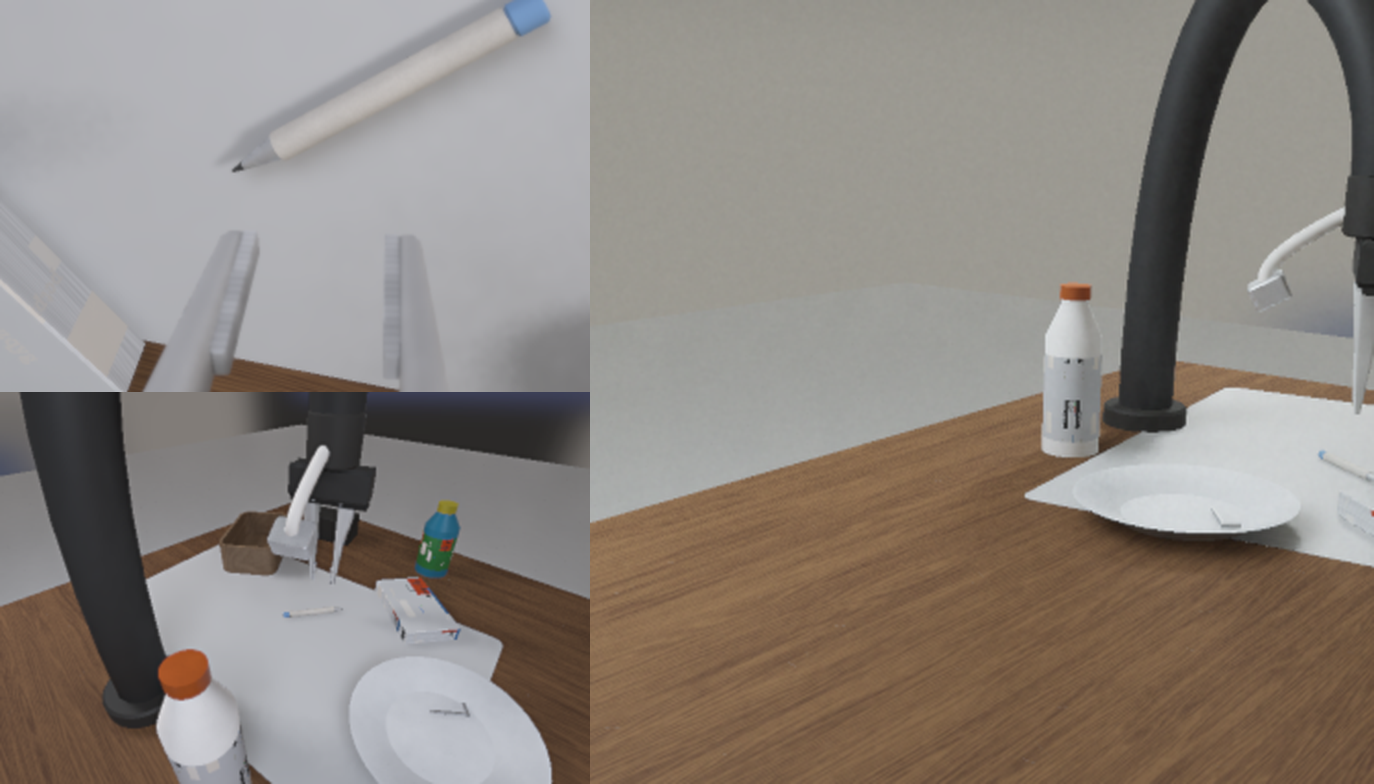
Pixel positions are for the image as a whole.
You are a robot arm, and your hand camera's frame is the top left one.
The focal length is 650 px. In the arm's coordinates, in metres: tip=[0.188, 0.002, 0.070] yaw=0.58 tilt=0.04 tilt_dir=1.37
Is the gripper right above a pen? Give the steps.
Pen: at (402, 80)
Where the gripper would land: (336, 86)
Gap right in the picture ≈ 0.017 m
Gap up in the picture ≈ 0.007 m
Picture right, in the arm's axes = (cos(yaw), sin(yaw)) = (cos(0.58), sin(0.58)) = (0.836, 0.548)
Picture up, in the arm's axes = (-sin(yaw), cos(yaw)) = (-0.548, 0.836)
Move = gap right × picture right + gap up × picture up = 0.017 × (0.836, 0.548) + 0.007 × (-0.548, 0.836) = (0.010, 0.015) m
New position = tip + move = (0.188, 0.002) + (0.010, 0.015) = (0.198, 0.017) m
Distance to move = √(0.010² + 0.015²) = 0.018 m
Lined up (within 0.02 m)? 0.018 < 0.02, so yes
